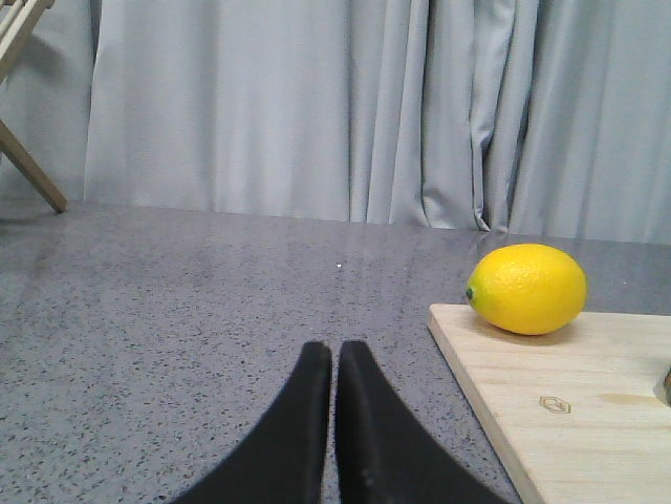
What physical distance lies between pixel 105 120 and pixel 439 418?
0.596 metres

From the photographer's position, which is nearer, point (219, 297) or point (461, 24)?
point (219, 297)

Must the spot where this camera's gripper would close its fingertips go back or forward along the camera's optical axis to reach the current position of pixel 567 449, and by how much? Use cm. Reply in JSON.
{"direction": "forward", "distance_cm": 14.3}

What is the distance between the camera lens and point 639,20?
2.378 ft

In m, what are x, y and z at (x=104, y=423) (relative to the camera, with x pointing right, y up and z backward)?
(-0.125, -0.104, -0.281)

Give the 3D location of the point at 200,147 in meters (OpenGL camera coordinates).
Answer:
(-0.190, 0.117, -0.725)

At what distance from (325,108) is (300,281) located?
297 mm

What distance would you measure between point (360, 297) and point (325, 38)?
37.6 cm

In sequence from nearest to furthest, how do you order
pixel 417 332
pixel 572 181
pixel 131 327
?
pixel 131 327 → pixel 417 332 → pixel 572 181

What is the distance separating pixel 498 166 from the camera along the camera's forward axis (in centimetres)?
72.4

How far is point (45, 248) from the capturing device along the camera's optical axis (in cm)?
54.1

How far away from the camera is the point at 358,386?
0.299 ft

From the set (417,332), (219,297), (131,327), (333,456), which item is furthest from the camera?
(219,297)

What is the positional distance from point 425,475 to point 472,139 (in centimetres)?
67.6

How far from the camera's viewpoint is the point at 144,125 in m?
0.703

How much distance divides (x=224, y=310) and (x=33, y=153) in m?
0.456

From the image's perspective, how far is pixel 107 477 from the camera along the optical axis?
9.63 inches

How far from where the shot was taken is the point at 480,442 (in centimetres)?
28.9

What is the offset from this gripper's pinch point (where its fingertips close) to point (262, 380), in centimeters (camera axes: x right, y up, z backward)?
(-4.7, -6.3, -21.6)

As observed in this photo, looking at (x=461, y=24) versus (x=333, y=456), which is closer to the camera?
(x=333, y=456)

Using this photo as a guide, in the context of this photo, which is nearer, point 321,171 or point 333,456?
point 333,456

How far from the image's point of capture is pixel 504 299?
360 mm

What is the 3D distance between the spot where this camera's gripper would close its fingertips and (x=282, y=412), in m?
0.035

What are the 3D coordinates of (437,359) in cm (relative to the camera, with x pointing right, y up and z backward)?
(7.4, -9.3, -37.5)

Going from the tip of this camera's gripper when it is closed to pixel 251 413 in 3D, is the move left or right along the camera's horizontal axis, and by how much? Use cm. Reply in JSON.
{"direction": "left", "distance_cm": 4.9}

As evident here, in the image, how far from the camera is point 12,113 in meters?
0.689

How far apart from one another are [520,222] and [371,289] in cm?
35.3
